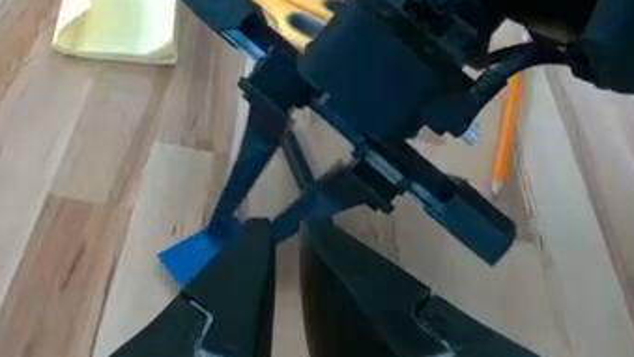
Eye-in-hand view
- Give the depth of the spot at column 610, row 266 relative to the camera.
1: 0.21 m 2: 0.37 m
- 2: 0.37 m
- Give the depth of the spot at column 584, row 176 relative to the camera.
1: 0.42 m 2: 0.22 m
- 1: 0.42 m
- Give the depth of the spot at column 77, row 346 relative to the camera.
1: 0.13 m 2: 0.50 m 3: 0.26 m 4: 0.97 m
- 3: 0.26 m
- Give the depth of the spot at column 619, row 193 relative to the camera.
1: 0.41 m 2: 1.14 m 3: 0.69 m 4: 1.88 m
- 1: 0.41 m
